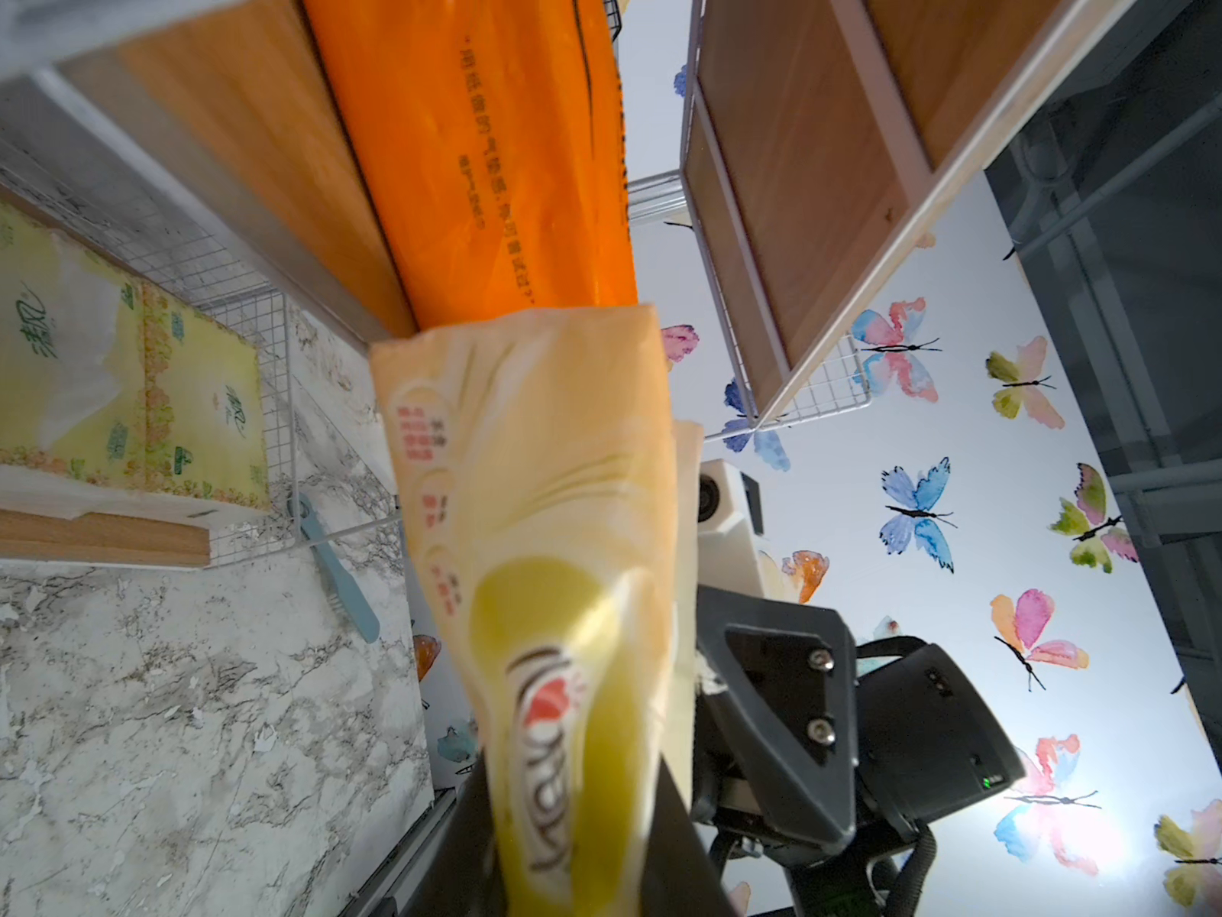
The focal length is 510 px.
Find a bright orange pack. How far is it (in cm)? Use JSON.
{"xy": [473, 87], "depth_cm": 13.8}
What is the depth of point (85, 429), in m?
0.242
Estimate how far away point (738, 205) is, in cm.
29.9
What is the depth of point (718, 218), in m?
0.338
